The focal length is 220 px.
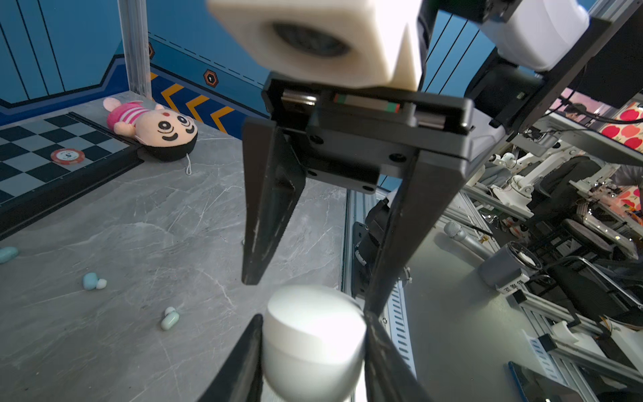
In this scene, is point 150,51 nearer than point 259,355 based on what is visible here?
No

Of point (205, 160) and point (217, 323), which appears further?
point (205, 160)

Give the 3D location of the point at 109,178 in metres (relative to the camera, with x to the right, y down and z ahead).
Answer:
(-0.383, -0.032, 0.423)

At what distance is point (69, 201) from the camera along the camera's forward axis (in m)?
0.368

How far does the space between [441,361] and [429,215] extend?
18.18 inches

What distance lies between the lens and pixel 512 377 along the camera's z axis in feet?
1.446

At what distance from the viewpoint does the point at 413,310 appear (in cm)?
47.1

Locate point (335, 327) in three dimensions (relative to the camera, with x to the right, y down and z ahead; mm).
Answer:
(8, 42, 77)

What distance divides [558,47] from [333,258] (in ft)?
1.408

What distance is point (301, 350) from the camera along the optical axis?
0.071 metres

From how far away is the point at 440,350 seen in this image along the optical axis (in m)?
0.427

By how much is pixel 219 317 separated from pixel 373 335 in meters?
0.319

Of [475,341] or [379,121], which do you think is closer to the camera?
[379,121]

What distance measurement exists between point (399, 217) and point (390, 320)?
0.415 metres

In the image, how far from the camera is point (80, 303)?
28.5 cm

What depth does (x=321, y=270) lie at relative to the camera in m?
0.457

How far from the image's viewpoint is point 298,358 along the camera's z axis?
7.1 cm

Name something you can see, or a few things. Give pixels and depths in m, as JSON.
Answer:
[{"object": "white pebble-shaped charging case", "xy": [313, 341], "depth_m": 0.072}, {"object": "poker chip", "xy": [68, 155], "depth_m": 0.383}]
